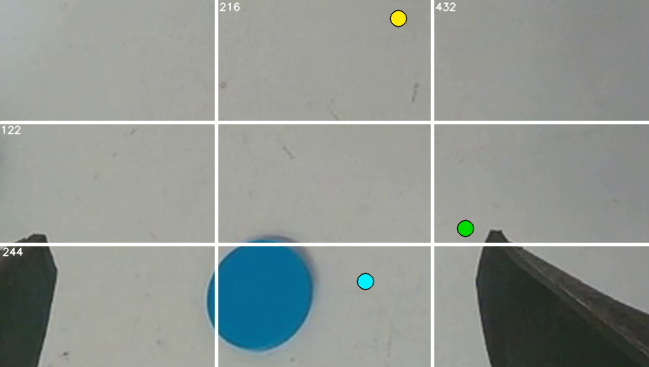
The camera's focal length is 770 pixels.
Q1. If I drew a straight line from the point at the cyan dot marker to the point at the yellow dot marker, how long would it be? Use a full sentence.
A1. The actual distance between the point at the cyan dot marker and the point at the yellow dot marker is close to 5.2 inches.

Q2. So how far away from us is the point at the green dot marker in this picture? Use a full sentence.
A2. The estimated depth of the point at the green dot marker from the camera is 12.7 inches.

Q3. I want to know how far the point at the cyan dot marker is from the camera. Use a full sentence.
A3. From where the picture was taken, the point at the cyan dot marker is about 13.0 inches away.

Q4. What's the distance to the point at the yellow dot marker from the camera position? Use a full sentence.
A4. Relative to the camera, the point at the yellow dot marker sits at a depth of 14.8 inches.

